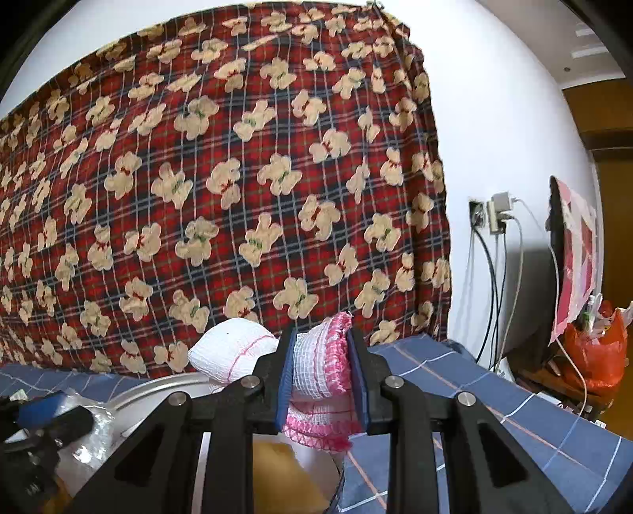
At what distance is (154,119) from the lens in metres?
0.273

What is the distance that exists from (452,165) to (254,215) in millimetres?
487

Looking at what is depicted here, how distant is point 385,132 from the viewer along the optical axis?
1.404 ft

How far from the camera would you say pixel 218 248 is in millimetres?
366

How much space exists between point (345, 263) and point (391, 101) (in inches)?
14.80

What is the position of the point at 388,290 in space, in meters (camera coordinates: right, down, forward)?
(0.135, 0.036, 0.462)

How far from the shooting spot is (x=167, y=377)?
0.249 meters

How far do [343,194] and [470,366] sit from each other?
1.200 feet

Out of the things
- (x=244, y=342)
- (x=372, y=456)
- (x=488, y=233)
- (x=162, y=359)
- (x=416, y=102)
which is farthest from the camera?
(x=488, y=233)

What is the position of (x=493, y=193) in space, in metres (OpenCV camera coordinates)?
(0.501, -0.228, 0.543)

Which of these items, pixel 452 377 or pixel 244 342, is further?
pixel 452 377

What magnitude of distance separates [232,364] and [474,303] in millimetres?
639

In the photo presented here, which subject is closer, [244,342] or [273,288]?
[244,342]

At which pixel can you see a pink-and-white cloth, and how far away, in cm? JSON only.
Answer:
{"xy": [321, 367], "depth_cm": 9.5}

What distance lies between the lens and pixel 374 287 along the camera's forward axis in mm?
452

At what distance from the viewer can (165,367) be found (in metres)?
0.361

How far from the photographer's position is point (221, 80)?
0.293m

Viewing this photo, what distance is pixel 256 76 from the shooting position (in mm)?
323
